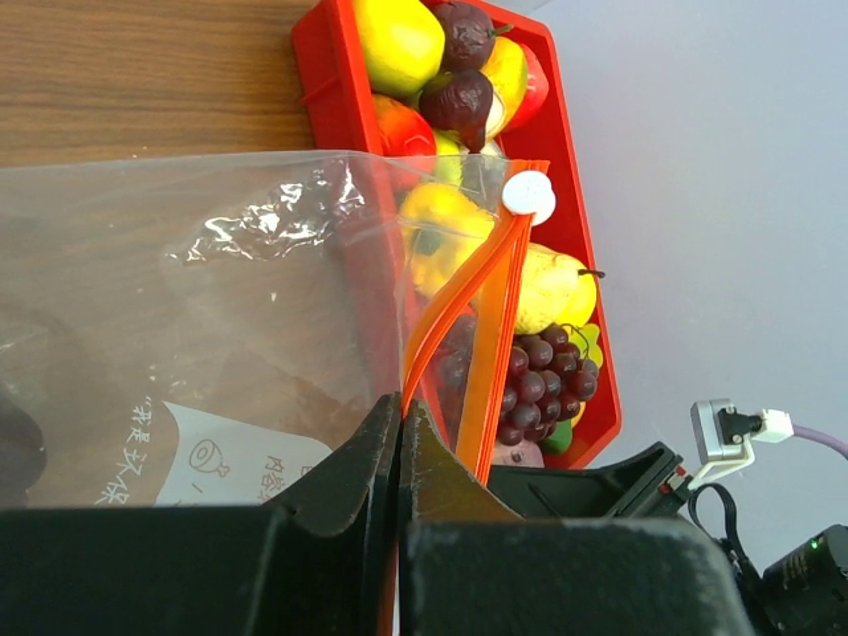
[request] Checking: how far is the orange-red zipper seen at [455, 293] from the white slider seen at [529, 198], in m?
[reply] Approx. 0.043m
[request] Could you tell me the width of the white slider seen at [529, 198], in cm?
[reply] Approx. 1.7cm
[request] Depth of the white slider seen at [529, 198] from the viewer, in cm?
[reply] Approx. 16.3cm
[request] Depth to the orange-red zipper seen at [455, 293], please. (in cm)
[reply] Approx. 14.6cm
